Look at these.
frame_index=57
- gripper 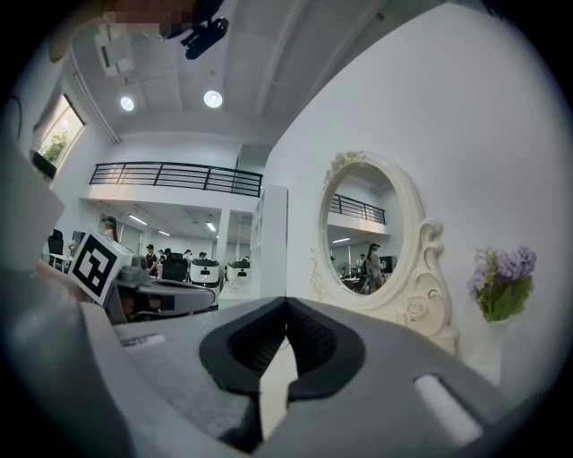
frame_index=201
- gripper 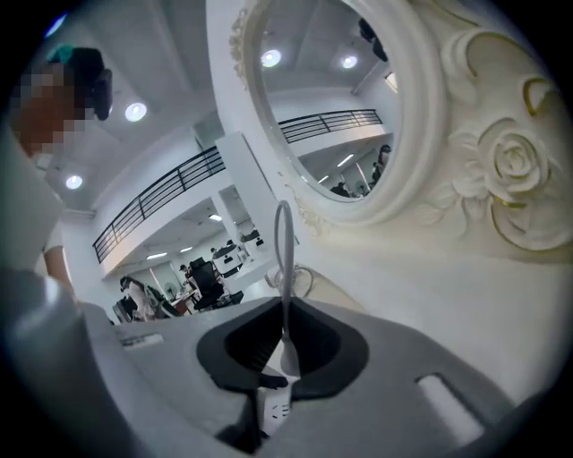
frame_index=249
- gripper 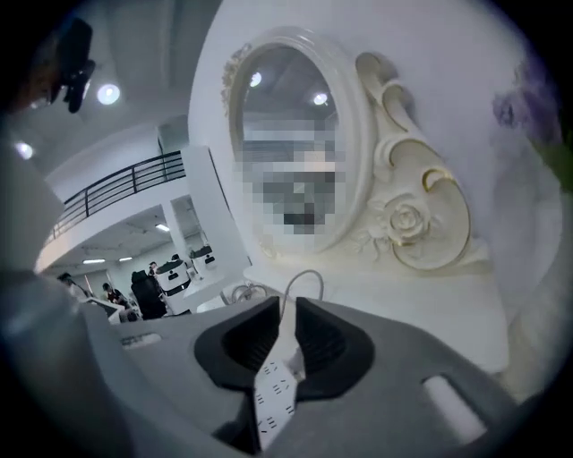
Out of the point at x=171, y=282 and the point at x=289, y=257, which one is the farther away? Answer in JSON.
{"estimate": "point at x=171, y=282"}
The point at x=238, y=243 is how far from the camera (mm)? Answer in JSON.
{"estimate_mm": 1069}
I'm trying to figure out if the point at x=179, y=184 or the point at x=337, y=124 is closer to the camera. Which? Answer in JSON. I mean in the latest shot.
{"estimate": "point at x=337, y=124"}
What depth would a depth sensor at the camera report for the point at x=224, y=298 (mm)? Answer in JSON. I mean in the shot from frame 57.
{"estimate_mm": 1054}
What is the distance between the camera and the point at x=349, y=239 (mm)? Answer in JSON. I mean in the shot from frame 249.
{"estimate_mm": 250}
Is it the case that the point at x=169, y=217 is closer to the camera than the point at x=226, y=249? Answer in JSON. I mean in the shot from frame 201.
{"estimate": false}
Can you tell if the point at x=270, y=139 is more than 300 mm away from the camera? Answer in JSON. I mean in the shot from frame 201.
{"estimate": true}
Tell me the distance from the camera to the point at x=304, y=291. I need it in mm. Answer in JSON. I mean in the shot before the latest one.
{"estimate_mm": 395}
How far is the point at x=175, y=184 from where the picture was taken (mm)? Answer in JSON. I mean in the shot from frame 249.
{"estimate_mm": 2485}
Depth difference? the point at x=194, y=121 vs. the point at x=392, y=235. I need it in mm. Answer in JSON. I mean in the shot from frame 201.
{"estimate_mm": 2942}
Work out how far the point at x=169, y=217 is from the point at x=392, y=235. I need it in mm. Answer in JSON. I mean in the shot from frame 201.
{"estimate_mm": 4116}
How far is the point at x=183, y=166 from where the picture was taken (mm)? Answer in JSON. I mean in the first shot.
{"estimate_mm": 3181}
